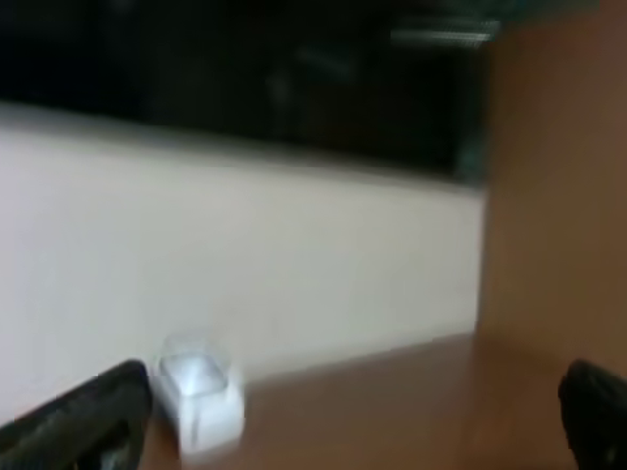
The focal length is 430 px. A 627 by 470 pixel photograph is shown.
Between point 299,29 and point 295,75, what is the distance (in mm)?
79

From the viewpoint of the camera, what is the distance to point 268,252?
2.339 feet

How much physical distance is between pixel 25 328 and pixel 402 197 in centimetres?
65.4

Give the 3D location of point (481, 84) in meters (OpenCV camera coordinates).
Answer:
(0.432, -0.388, 1.054)

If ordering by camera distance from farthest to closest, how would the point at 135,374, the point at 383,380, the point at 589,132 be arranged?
the point at 589,132, the point at 383,380, the point at 135,374

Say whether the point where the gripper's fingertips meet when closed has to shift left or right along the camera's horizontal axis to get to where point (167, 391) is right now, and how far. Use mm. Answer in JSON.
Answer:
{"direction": "left", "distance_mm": 188}

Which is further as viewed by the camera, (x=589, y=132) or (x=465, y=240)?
(x=465, y=240)

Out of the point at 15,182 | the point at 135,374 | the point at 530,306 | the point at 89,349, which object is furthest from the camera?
the point at 530,306

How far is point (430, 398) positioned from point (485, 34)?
2.901 feet

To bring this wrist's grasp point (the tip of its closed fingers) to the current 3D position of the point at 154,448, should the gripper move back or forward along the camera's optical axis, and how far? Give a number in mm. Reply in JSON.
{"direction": "forward", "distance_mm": 411}

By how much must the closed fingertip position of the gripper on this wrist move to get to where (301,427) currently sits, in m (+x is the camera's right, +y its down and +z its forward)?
(-0.024, 0.224, 0.473)

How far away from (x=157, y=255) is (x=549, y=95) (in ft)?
2.916

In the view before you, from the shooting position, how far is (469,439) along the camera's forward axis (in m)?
0.559

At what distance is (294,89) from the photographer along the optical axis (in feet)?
2.452

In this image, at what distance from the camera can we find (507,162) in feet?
3.324

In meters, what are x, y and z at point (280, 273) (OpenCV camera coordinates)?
(-0.055, 0.065, 0.731)

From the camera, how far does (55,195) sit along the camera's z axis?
0.539m

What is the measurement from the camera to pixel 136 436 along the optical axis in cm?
9.3

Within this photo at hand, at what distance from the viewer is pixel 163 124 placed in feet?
2.055

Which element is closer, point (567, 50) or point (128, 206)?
point (128, 206)

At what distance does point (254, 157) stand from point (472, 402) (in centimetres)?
52.9

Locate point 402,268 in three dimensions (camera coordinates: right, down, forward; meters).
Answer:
(0.193, 0.072, 0.902)

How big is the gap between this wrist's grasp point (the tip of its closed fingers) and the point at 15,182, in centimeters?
55.6

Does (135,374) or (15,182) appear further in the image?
(15,182)

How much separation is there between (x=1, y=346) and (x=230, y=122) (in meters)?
0.419

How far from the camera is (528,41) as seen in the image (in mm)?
959

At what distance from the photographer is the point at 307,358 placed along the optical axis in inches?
31.16
